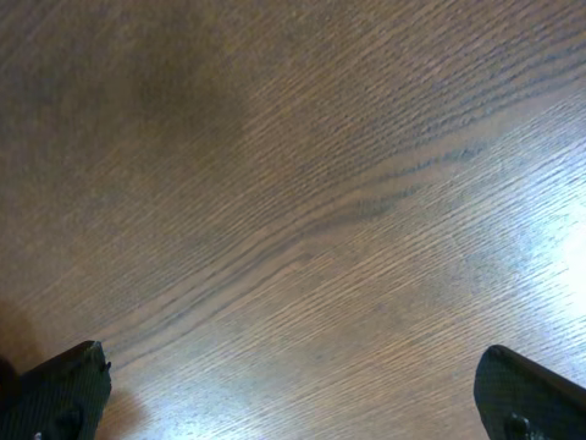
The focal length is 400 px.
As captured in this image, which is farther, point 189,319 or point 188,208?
point 189,319

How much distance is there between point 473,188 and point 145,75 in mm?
166

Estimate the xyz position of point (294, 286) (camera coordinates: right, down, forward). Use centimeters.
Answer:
(0.1, 3.6, 21.4)

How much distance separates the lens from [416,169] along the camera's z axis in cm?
18.7

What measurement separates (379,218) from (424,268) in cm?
3.5

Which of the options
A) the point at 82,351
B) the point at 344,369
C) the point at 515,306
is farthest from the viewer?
the point at 344,369

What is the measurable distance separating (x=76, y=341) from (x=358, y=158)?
0.20 metres

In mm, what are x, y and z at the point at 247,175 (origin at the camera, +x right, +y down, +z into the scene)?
(-23, -22, 199)

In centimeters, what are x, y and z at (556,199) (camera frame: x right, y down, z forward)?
(12.3, -0.9, 18.4)

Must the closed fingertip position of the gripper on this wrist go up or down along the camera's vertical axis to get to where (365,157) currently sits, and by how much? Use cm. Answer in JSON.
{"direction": "up", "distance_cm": 6.4}

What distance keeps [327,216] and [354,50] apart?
78mm

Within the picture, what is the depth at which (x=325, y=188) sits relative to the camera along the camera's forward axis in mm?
196

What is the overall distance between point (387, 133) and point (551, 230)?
9.1 cm

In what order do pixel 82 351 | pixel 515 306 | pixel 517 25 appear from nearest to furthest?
pixel 82 351 < pixel 517 25 < pixel 515 306

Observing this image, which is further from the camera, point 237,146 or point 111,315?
point 111,315

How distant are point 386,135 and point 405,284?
0.253 feet

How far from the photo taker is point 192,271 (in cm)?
22.0

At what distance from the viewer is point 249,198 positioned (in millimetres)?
202

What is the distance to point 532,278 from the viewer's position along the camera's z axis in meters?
0.20

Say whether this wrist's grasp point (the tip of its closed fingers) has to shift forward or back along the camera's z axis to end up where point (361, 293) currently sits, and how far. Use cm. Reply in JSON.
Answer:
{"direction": "forward", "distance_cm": 11.5}

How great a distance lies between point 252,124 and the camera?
191 millimetres

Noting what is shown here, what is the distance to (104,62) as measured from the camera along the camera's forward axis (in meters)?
0.19

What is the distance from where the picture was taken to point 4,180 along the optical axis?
21.8 cm

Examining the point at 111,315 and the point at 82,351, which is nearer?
the point at 82,351

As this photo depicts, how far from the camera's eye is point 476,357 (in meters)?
0.21

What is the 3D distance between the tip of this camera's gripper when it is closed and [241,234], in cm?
12.0

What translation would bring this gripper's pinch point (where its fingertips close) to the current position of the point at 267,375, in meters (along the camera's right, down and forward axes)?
(-0.014, 0.058, 0.139)
